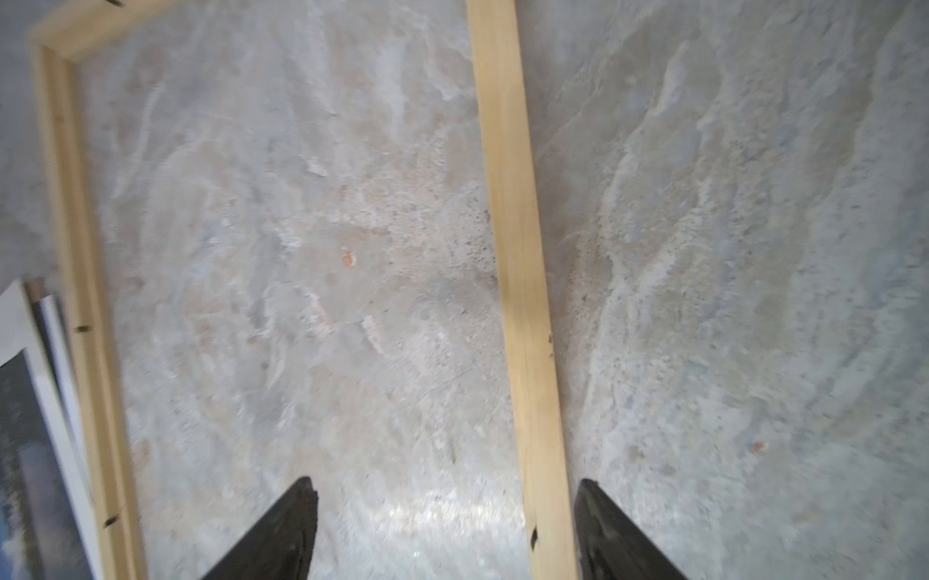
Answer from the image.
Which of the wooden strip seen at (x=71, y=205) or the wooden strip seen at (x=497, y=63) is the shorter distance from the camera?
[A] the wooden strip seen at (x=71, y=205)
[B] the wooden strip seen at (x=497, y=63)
[B] the wooden strip seen at (x=497, y=63)
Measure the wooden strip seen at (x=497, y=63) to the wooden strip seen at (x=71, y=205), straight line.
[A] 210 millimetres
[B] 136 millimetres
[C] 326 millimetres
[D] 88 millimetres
[C] 326 millimetres
